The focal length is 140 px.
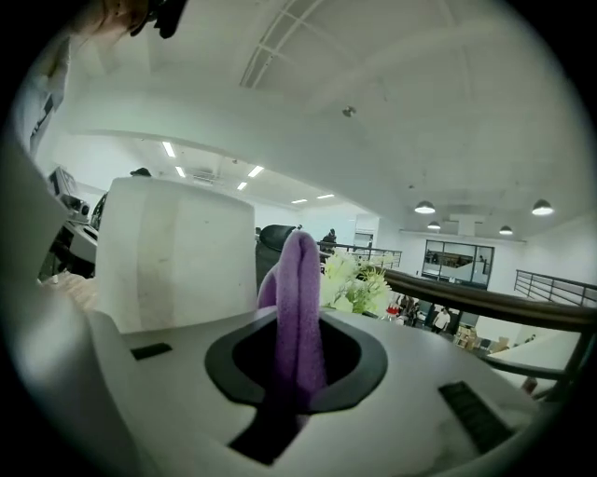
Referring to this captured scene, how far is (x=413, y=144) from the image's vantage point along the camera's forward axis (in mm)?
2095

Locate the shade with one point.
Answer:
[177, 251]

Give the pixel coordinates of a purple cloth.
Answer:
[299, 297]

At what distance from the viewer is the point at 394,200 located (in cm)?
420.4

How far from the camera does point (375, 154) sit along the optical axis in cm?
273.9

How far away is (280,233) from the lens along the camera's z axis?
0.852 metres

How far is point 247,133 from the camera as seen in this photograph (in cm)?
182.3

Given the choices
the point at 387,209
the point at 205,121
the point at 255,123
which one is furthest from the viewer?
the point at 387,209

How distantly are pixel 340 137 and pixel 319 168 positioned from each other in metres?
0.830

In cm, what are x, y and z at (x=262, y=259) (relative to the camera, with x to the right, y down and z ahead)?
(-26.1, 17.1, 94.6)

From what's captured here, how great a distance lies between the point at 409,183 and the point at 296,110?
3.409 m

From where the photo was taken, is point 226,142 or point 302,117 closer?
point 226,142

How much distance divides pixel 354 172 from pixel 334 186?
0.655 meters

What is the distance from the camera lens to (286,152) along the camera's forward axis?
2.235m

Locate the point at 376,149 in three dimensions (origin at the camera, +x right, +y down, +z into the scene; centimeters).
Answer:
(168.0, -189.0, 259.7)

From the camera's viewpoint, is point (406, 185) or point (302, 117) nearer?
point (302, 117)

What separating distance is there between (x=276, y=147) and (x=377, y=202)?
10.611 ft

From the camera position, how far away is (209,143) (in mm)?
1573

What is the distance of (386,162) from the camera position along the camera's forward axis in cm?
286.3
